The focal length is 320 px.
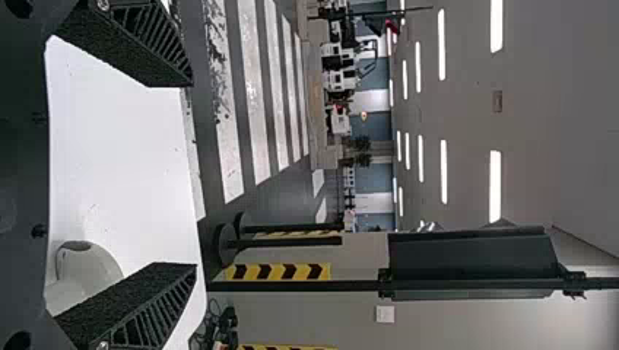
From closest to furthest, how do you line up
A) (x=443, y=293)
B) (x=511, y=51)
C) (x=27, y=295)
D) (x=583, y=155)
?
(x=27, y=295), (x=443, y=293), (x=583, y=155), (x=511, y=51)

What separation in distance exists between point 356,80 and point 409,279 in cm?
899.8

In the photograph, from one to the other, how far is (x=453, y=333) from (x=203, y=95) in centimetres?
240.8

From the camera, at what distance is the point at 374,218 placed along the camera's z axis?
12.494 meters

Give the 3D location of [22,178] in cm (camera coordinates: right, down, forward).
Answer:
(-8.8, 0.2, 9.5)

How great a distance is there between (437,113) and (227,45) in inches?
200.36

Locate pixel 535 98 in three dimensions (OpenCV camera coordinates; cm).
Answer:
(205.3, -70.2, 292.7)

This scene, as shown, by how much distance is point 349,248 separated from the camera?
2.630 m

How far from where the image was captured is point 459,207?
5395 millimetres

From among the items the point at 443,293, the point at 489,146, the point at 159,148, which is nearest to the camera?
the point at 159,148

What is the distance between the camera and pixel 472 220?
4.765 m

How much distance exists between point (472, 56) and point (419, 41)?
3804 millimetres

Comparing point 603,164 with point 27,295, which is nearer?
point 27,295

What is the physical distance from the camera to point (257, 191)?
3.219m

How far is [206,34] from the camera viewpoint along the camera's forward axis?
227.2 centimetres

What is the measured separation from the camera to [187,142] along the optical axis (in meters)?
1.965

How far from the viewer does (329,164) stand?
266.09 inches

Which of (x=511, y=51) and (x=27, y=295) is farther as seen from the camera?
(x=511, y=51)

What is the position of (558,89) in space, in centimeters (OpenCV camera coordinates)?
(200.5, -69.2, 258.3)

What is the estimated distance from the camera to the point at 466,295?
1455 mm

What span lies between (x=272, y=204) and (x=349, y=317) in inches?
68.77

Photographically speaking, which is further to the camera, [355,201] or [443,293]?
[355,201]

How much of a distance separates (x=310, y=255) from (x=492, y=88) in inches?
120.79
